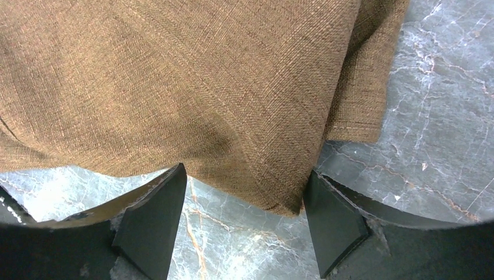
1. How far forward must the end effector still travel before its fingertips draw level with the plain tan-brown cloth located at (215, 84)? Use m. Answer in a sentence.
Measured along the approach axis, the fingertips are short of the plain tan-brown cloth located at (215, 84) by 0.023 m.
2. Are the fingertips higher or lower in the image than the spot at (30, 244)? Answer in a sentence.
In the image, the fingertips appear higher than the spot at (30, 244).
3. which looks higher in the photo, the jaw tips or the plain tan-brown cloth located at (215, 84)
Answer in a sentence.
The plain tan-brown cloth located at (215, 84) is higher in the photo.
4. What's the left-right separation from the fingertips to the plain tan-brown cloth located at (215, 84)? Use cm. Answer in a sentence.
To line the gripper up with the plain tan-brown cloth located at (215, 84), it needs to move 1.4 cm left.
